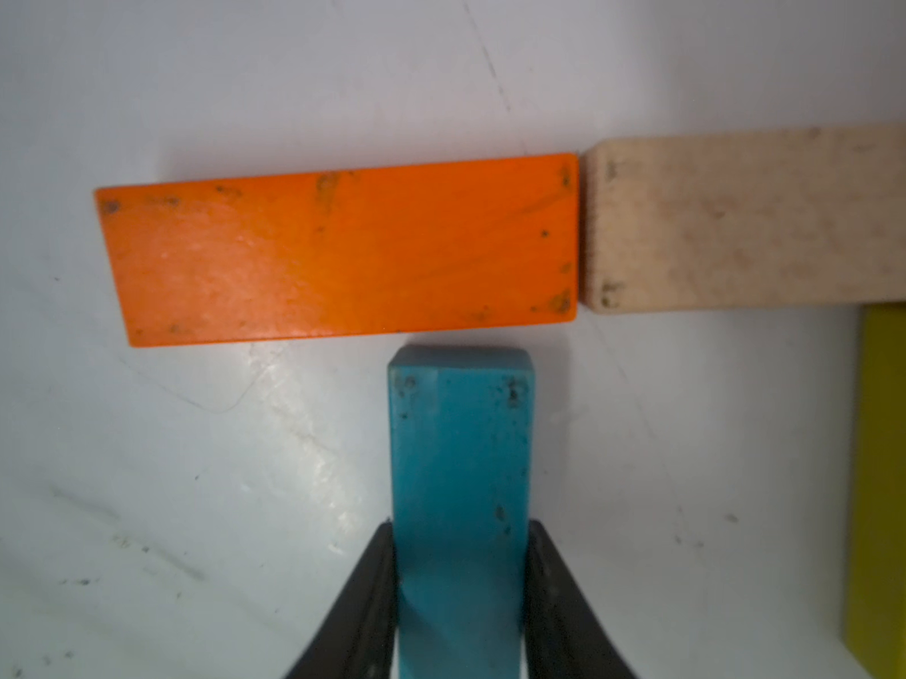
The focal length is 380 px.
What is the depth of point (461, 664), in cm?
8.3
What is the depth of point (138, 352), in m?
0.09
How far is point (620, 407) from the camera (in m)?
0.09
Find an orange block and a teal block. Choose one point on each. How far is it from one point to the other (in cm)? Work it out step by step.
Orange block: at (336, 250), depth ≈ 7.1 cm
Teal block: at (458, 463), depth ≈ 7.4 cm
Gap in the image plane ≈ 4.4 cm
Depth gap = 7.4 − 7.1 = 0.3 cm
Distance = √(gap in the image plane² + depth gap²) = √(4.4² + 0.3²) = 4.4 cm
